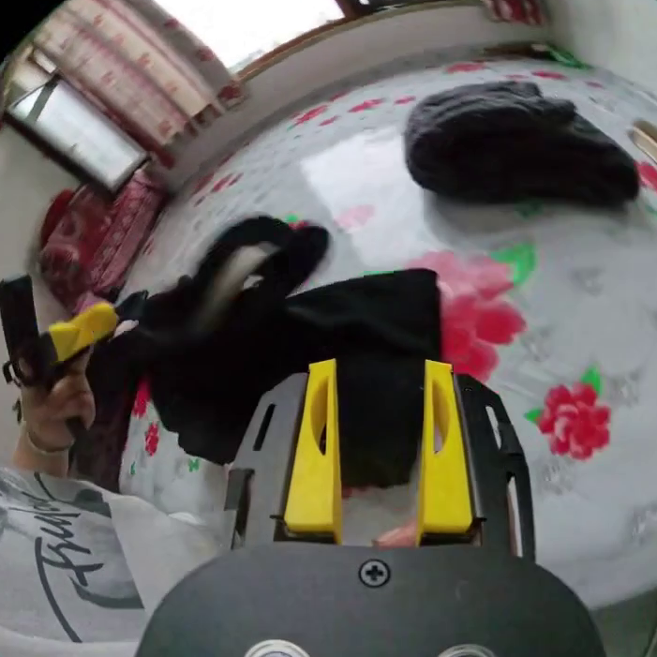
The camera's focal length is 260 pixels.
### 6.3 cm — is the surface at (566, 492) closer than that to the camera? (Y/N)
N

### What's the range from the camera to the surface at (406, 289)? [cm] Leave out the unit.
34.1

### What distance separates the surface at (448, 238) from the surface at (566, 354)? [cm] Leave out the unit.
24.6

### For my depth test, please say which of the surface at (497, 184) and the surface at (566, 354) is the farther object.
surface at (497, 184)

### Tell me the distance from the camera to the surface at (466, 251). [cm] Leave out the unit.
34.9

### At what distance from the camera does the surface at (429, 236) appear? [cm] Leave out the unit.
39.8

### Quick one: depth of the surface at (448, 238)? [cm] Leave out the unit.
37.7

